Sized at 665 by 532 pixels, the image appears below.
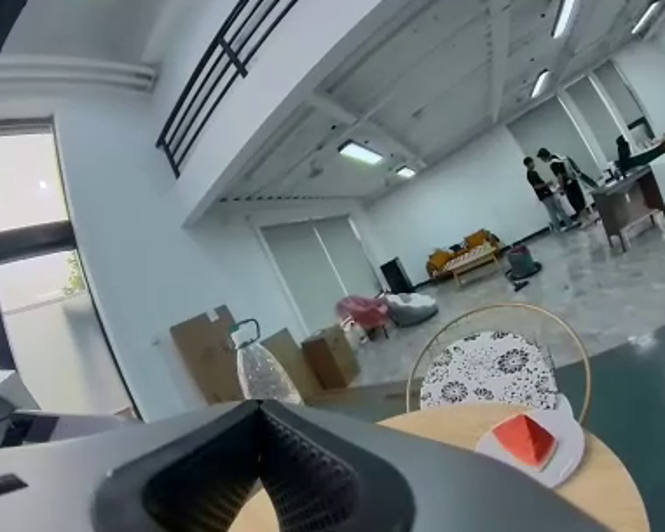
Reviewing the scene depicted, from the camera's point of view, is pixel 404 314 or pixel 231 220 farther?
pixel 404 314

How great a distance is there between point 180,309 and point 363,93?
2.848 metres

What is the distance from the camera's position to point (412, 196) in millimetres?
6252

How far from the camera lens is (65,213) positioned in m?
1.863

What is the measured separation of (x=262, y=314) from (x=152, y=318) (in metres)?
1.325

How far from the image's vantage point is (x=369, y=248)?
21.200 ft

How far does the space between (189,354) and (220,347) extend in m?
0.305

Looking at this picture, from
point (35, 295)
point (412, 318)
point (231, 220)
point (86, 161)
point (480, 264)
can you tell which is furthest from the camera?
point (480, 264)

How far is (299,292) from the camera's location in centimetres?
397.8

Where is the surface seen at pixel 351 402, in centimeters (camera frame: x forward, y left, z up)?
(235.0, -22.3, -126.3)

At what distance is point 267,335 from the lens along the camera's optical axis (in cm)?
299.6

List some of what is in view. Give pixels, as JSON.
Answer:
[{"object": "wedge", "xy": [522, 442]}]

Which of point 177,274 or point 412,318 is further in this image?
point 412,318

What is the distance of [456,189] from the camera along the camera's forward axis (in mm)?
5766

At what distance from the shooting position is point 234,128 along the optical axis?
1916mm

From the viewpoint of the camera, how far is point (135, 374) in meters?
1.701

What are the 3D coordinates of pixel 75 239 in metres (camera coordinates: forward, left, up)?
(1.759, 2.413, 0.283)

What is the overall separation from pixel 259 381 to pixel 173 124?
3350 millimetres
